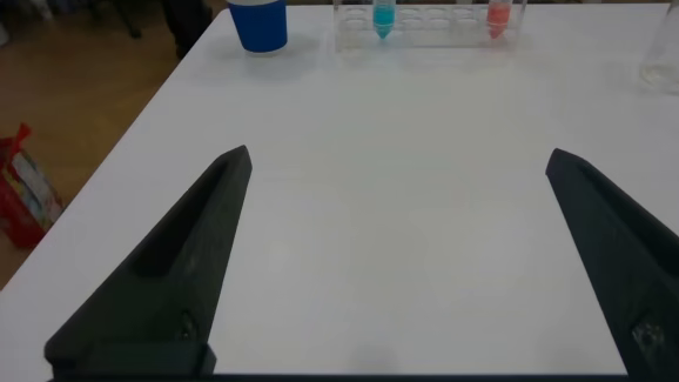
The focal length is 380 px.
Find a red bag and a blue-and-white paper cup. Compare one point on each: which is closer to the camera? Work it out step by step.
Red bag: pixel (29, 199), depth ~ 105.1 cm
Blue-and-white paper cup: pixel (251, 0), depth ~ 42.7 cm
Depths: 42.7 < 105.1
Closer: blue-and-white paper cup
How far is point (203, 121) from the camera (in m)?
0.381
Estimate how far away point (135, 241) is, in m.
0.276
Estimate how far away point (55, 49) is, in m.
2.155
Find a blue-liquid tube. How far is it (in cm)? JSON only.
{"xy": [382, 9], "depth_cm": 47.2}
